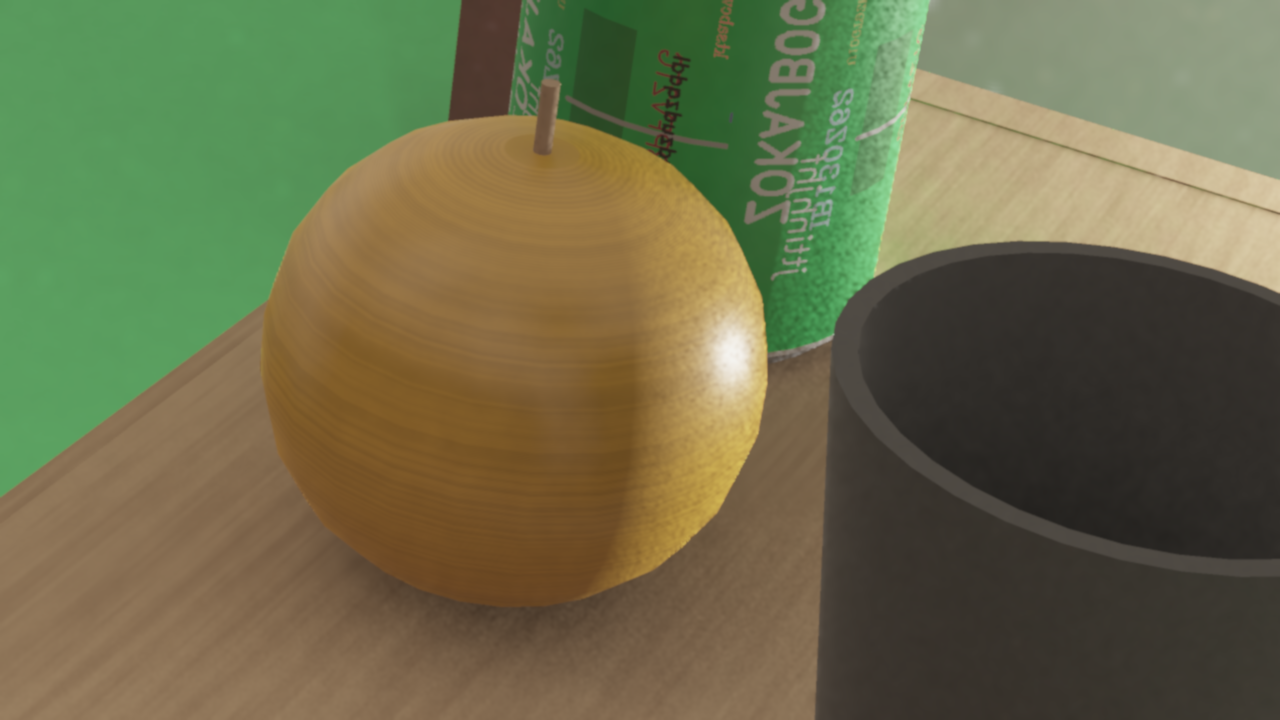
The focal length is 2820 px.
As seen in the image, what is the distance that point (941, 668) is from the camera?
30.1 centimetres

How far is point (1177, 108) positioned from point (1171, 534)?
2.974 m

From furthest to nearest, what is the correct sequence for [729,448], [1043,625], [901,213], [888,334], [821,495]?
[901,213], [821,495], [729,448], [888,334], [1043,625]

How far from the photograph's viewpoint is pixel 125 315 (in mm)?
2965

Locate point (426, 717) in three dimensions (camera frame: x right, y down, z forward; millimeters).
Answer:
(-29, 48, 377)

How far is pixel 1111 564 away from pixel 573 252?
0.350ft

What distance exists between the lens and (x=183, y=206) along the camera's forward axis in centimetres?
319.0

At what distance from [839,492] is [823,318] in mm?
160

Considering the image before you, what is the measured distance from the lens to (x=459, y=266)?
14.35 inches

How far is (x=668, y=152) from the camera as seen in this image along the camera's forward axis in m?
0.444

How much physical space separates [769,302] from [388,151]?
0.093 m

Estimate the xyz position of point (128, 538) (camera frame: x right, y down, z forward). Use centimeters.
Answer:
(-7.3, 2.6, 40.4)

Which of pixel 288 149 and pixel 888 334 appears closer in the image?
pixel 888 334

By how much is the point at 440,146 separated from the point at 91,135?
3.002 metres

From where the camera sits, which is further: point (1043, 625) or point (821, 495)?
point (821, 495)

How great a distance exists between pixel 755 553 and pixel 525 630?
0.140ft

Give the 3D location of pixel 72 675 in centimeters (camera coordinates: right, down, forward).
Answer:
(-7.5, 4.2, 37.5)

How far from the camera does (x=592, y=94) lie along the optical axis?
0.446 meters

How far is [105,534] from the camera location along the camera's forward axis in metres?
0.404

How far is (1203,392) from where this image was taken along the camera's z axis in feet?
1.124

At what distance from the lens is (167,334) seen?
2.943 meters

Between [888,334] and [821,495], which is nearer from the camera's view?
[888,334]

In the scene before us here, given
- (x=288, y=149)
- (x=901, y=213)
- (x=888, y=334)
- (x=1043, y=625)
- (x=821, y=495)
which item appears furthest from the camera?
(x=288, y=149)
